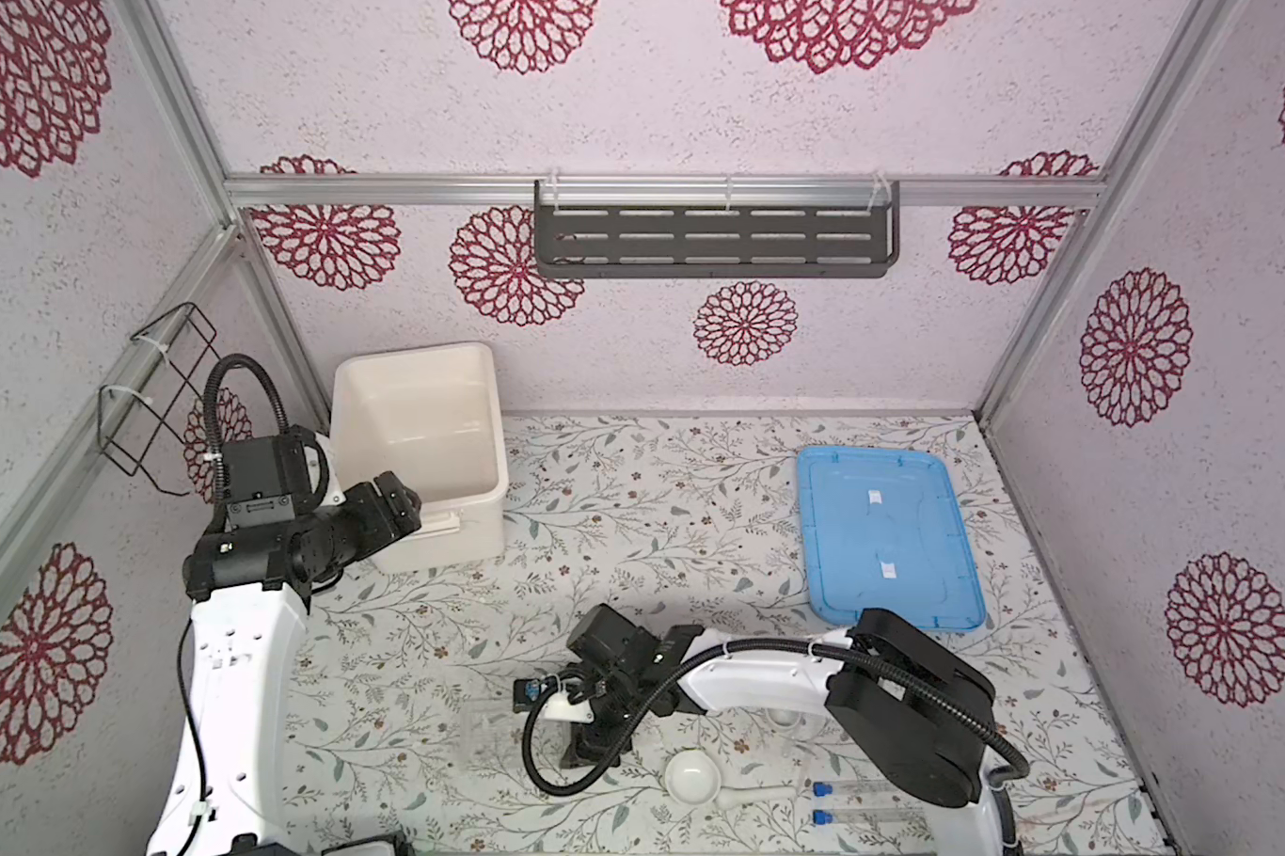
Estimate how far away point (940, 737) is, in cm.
50.4
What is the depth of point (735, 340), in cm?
117.8
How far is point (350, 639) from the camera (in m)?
0.97
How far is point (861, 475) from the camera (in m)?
1.16
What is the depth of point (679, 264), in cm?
95.6
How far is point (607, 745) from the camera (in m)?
0.79
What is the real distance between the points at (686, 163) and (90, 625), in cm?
89.2
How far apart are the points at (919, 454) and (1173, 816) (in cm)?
58.7
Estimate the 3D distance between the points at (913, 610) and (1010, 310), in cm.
52.8
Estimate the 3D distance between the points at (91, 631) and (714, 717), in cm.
71.2
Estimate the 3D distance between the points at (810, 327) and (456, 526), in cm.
65.7
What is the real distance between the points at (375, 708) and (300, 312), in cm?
63.0
